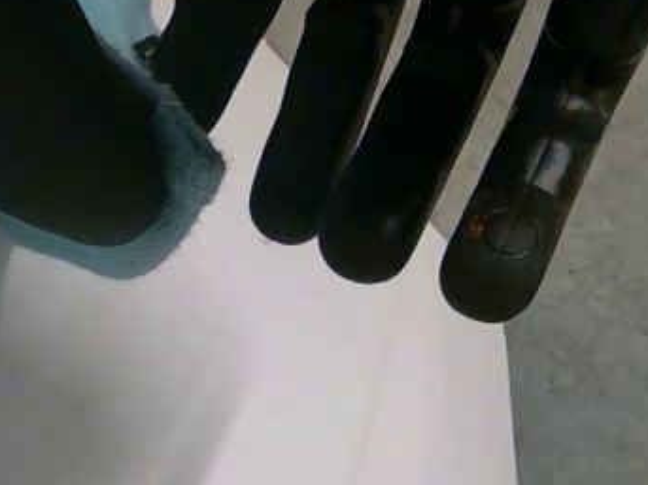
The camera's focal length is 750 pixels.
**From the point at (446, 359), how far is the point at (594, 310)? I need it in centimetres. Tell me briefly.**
The point at (594, 310) lies at a distance from the point at (446, 359) of about 26.7 cm.

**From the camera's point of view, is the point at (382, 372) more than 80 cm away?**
no

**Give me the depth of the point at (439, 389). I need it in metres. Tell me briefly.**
The point at (439, 389) lies at roughly 0.457 m from the camera.

